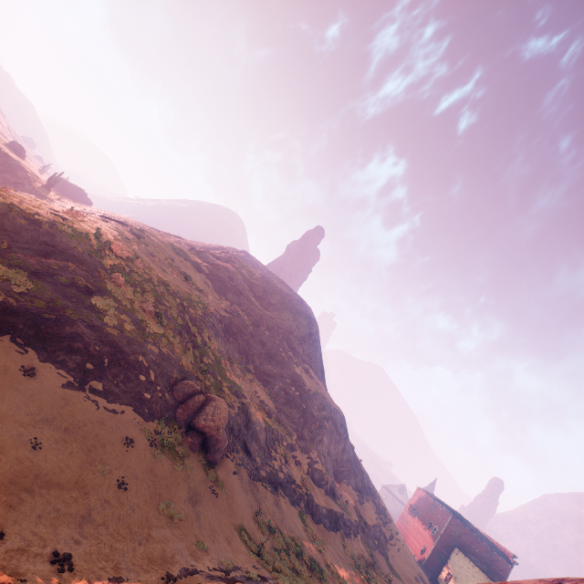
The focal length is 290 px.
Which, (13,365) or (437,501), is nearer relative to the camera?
(13,365)

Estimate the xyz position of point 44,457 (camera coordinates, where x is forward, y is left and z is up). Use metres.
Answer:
(10.26, 8.70, -5.82)

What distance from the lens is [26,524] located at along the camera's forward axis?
26.2ft

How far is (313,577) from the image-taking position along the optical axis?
18.3 metres

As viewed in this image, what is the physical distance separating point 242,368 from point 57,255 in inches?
866

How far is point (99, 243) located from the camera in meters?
22.5

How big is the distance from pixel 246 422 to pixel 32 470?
56.8ft

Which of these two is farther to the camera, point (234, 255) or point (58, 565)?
point (234, 255)

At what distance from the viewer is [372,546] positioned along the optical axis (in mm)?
35281

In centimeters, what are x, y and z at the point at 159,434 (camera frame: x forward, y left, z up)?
(1658, 754, -811)

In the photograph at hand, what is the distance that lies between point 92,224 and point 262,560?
1082 inches

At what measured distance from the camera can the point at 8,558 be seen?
6.76 m

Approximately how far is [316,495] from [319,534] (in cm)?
361

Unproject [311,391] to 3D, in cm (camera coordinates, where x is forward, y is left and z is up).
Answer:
(4288, -288, -1454)

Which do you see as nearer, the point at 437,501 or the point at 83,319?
the point at 83,319

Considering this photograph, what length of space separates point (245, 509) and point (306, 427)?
738 inches

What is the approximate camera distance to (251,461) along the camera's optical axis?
2320 centimetres

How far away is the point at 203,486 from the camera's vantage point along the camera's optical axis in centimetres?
1667

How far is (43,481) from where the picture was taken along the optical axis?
947cm

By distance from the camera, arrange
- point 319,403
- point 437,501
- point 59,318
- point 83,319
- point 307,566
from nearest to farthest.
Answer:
1. point 59,318
2. point 83,319
3. point 307,566
4. point 319,403
5. point 437,501

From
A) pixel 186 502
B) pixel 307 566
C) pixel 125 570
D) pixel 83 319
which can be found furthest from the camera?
pixel 307 566

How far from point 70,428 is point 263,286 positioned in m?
45.3

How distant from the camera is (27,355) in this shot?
13.6m
